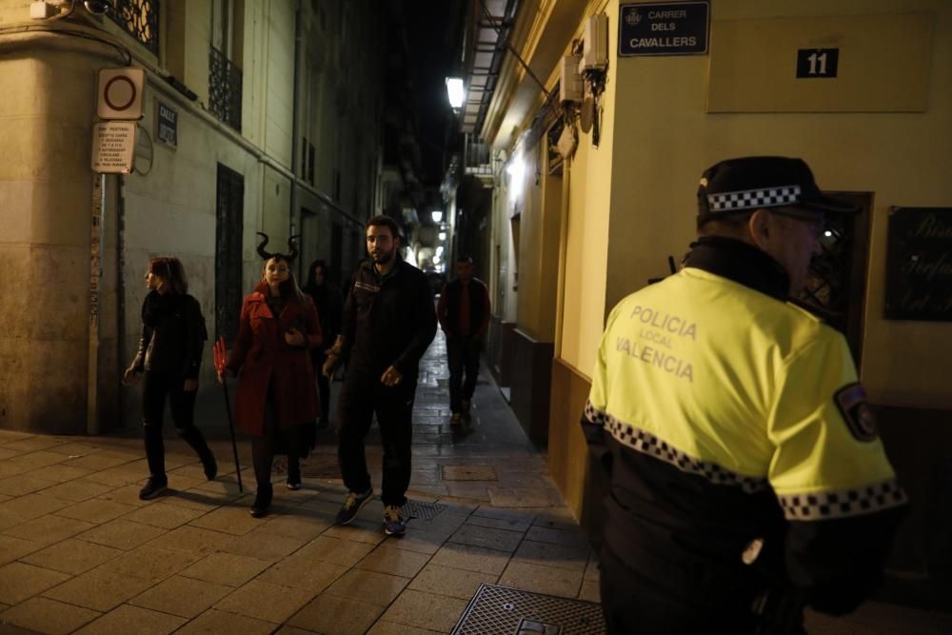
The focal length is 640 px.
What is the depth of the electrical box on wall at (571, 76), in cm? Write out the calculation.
Endpoints: (572, 54), (572, 103)
Actual size ≈ 38.6 cm
Size in the image = 103 - 54 = 49 px
Distance = focal length · actual size / size in the image = 640 · 38.6 / 49 = 504.2 cm
